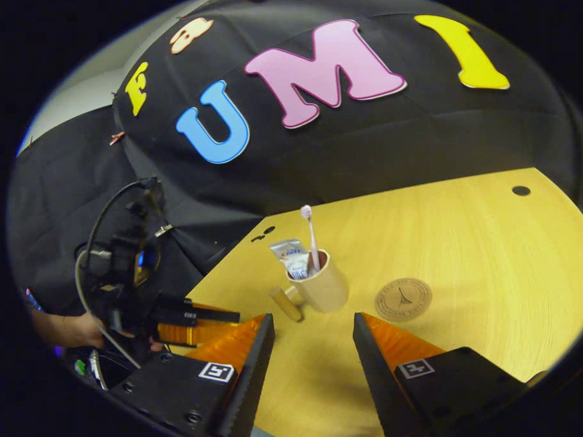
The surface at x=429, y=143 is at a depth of 42 cm.
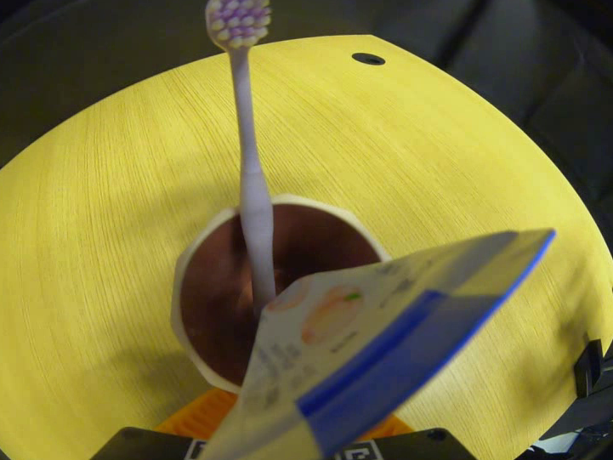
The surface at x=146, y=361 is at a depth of 16 cm.
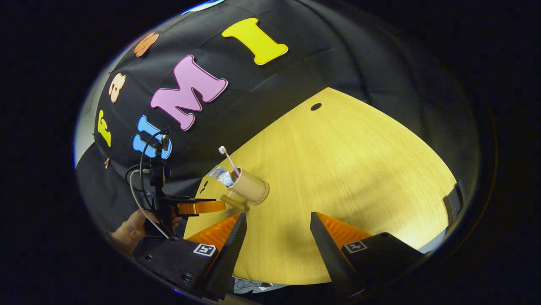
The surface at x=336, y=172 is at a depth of 27 cm.
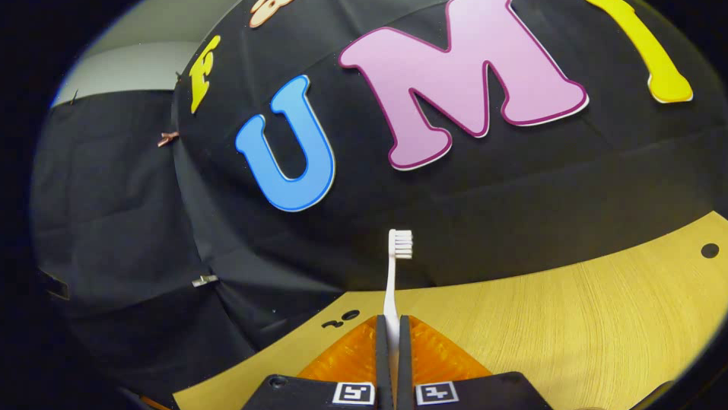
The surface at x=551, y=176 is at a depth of 31 cm.
